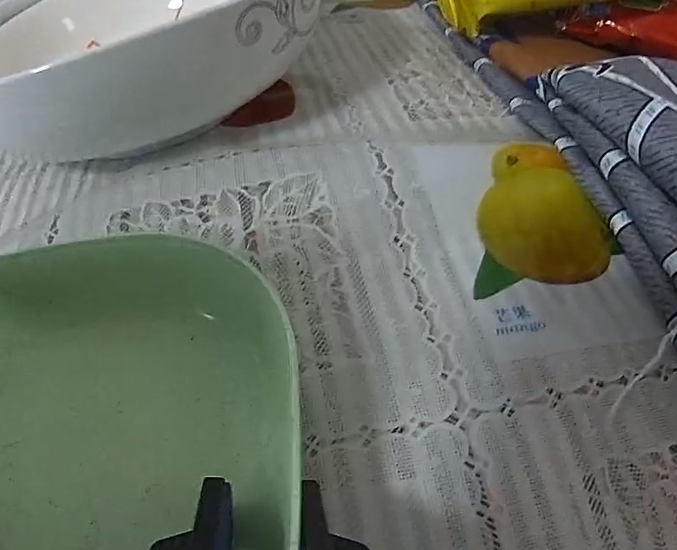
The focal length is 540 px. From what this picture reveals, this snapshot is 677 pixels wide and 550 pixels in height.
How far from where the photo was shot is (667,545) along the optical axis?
10.8 centimetres

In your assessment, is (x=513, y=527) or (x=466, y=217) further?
(x=466, y=217)

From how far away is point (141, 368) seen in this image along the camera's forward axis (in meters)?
0.146

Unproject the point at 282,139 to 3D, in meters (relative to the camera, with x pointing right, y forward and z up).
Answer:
(-0.022, 0.221, 0.058)

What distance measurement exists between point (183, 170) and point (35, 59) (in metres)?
0.139

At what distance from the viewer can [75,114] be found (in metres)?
0.169

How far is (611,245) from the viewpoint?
0.581 feet

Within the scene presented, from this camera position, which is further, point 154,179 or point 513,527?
point 154,179

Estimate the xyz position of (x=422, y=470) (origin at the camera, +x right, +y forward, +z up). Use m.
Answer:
(0.022, 0.126, -0.048)

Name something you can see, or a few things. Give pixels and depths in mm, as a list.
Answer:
- mango-print tablecloth (467, 429): 132 mm

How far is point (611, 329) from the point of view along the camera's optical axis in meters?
0.152

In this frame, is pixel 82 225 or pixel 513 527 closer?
pixel 513 527

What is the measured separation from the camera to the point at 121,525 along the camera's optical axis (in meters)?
0.117

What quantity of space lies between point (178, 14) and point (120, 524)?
0.280 meters

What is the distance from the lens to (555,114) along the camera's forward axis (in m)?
0.196

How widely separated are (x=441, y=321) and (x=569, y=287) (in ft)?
0.156

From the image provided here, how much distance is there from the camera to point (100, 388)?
0.467 ft

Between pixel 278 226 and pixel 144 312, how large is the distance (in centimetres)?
5.5
